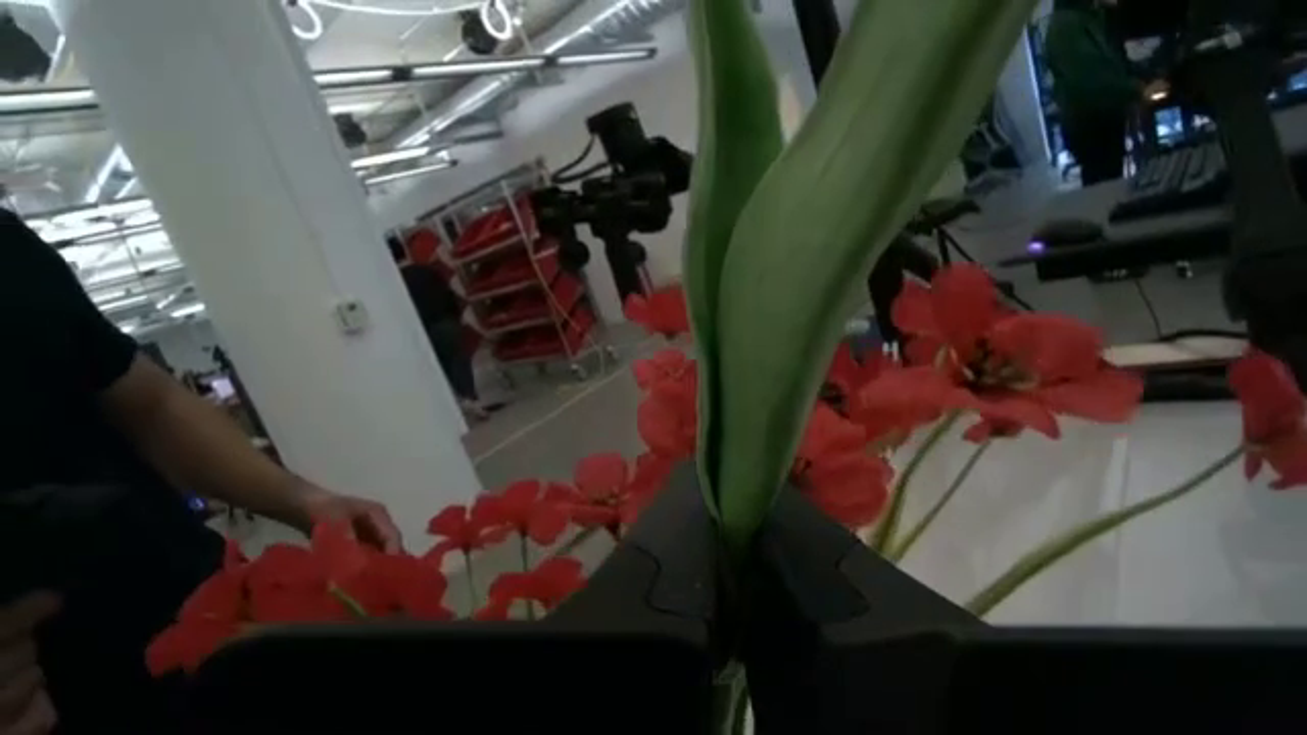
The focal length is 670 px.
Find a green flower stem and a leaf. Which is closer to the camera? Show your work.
Green flower stem: at (995, 599), depth ≈ 51.0 cm
Leaf: at (924, 52), depth ≈ 6.7 cm
Comparison: 6.7 < 51.0
Closer to the camera: leaf
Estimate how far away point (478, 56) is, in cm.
528.5
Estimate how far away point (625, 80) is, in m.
5.549
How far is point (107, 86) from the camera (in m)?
2.168
